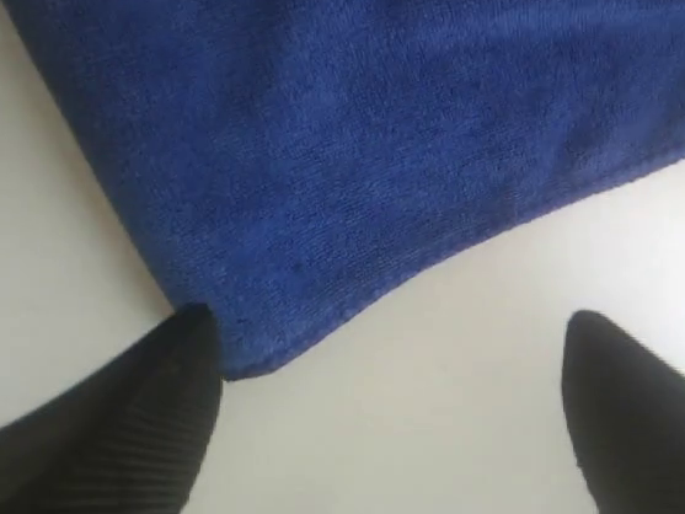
[request] The towel @ (312, 108) — how far ahead of the fingertips along the approach axis?
[reply] 5.5 cm
[request] Looking at the image, is the towel @ (312, 108) situated on the gripper's left or right?
[reply] Left
[request] How far above or below the gripper's pointing line does the towel @ (312, 108) sit in the in-hand camera?
[reply] Up: 3.7 cm
